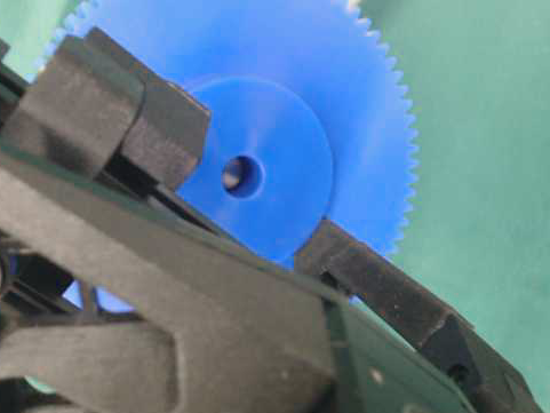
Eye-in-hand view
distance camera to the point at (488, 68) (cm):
26.9
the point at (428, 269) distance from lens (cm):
27.3
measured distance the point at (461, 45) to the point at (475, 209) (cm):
5.9
